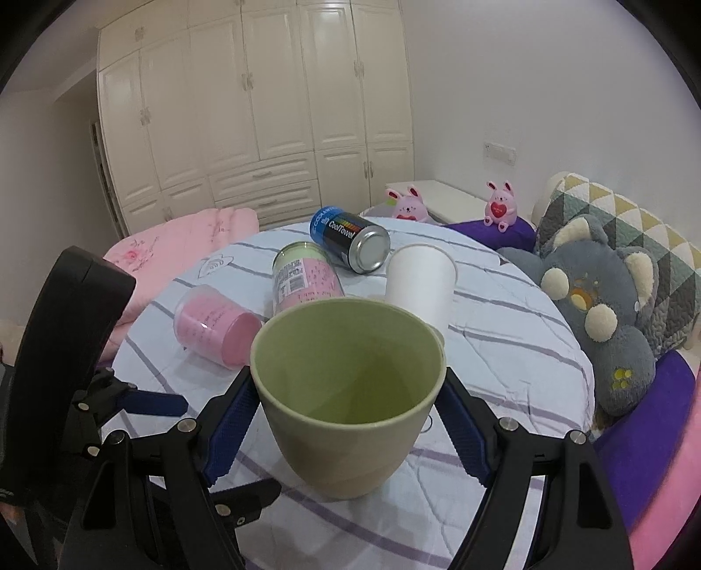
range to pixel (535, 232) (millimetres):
753
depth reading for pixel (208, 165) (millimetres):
1561
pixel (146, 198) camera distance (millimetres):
1529
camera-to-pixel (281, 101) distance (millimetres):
1444
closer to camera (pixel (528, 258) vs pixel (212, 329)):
pixel (212, 329)
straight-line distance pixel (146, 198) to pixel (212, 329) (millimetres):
2075
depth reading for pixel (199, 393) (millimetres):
206
